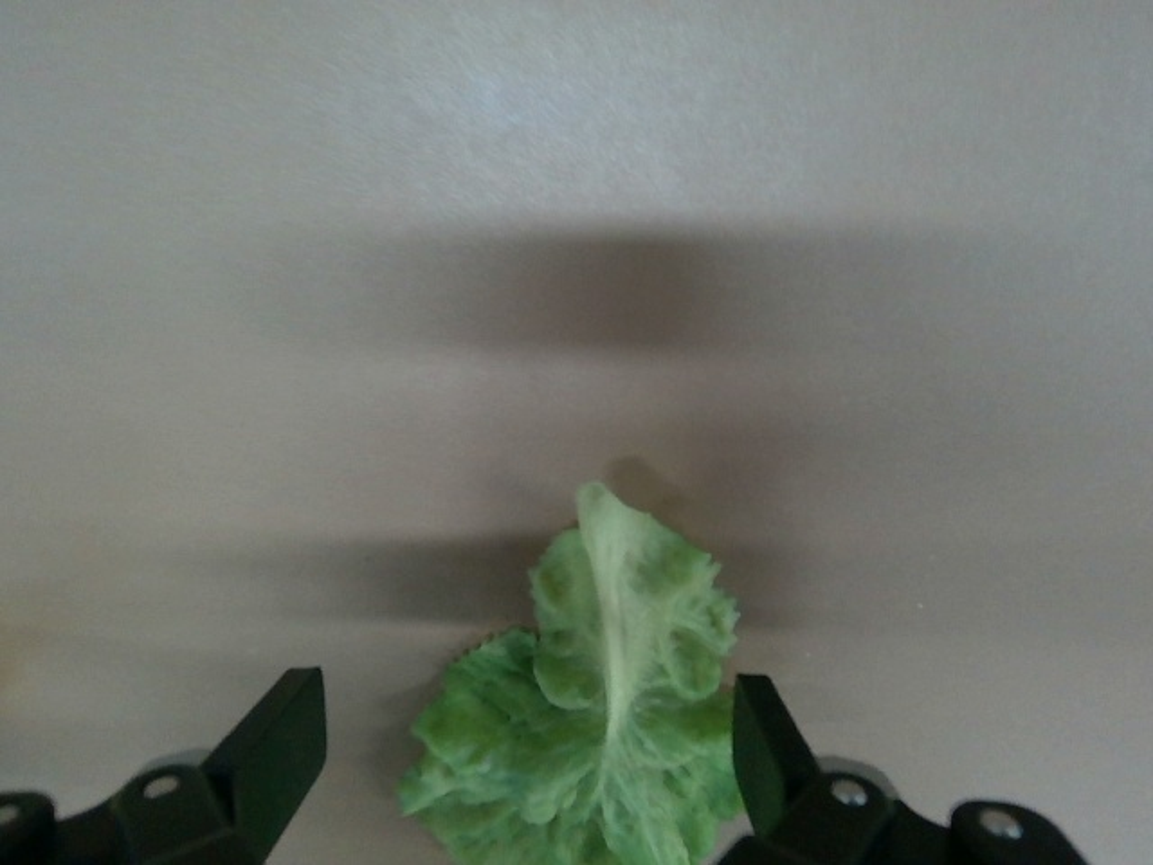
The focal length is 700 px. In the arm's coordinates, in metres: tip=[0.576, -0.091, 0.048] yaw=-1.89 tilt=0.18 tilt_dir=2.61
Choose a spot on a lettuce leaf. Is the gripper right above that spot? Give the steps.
Lettuce leaf: pixel (602, 719)
Where the gripper would land: (548, 593)
Error right in the picture ≈ 0.016 m
Error up in the picture ≈ -0.039 m
Picture right, in the arm's axes = (cos(yaw), sin(yaw)) = (cos(-1.89), sin(-1.89)) = (-0.314, -0.949)
Picture up, in the arm's axes = (-sin(yaw), cos(yaw)) = (0.949, -0.314)
Move = error right * picture right + error up * picture up = 0.016 * (-0.314, -0.949) + (-0.039) * (0.949, -0.314) = (-0.042, -0.003) m
New position = tip + move = (0.576, -0.091) + (-0.042, -0.003) = (0.534, -0.094) m
Distance to move = sqrt((-0.042)^2 + (-0.003)^2) = 0.042 m
Lined up (within 0.02 m)? 0.042 >= 0.02, so no
